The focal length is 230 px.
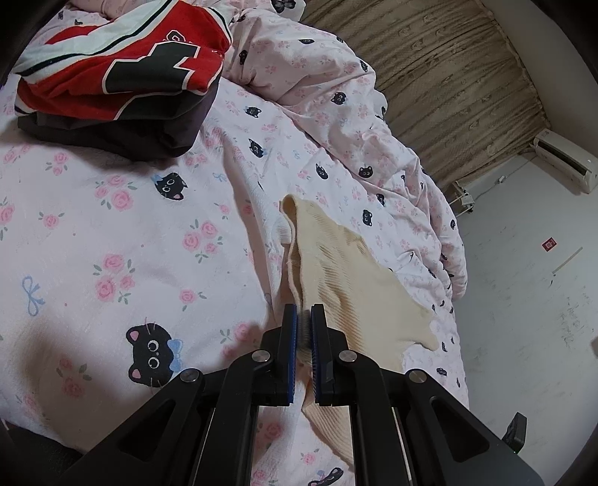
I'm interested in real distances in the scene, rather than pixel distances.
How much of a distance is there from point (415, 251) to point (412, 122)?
1784 mm

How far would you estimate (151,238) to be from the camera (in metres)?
0.115

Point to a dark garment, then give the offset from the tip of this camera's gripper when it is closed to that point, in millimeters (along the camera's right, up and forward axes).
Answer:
(123, 135), offset (-133, 123, -13)

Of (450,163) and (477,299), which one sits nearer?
(477,299)

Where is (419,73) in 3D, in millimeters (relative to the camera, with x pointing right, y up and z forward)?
(1031, 1532, 1317)

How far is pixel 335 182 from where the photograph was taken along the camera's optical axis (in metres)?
0.383

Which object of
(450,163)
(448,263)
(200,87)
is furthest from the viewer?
(450,163)

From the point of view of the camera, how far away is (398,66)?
1.331 metres

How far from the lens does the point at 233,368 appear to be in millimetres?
70

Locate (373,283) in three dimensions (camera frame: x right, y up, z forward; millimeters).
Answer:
(103, -44, 307)

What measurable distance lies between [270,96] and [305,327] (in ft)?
1.446

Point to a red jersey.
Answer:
(120, 67)

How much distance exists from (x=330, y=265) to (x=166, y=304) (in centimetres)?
13.4

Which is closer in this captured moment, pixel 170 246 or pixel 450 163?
pixel 170 246

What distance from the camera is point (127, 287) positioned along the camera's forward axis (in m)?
0.093

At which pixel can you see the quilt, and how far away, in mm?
[336,112], 363 mm

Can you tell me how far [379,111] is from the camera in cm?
83.7

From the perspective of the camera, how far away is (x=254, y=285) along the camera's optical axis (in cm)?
15.9

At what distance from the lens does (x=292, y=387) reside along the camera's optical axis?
0.070 metres

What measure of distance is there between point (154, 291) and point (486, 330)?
170.7 cm
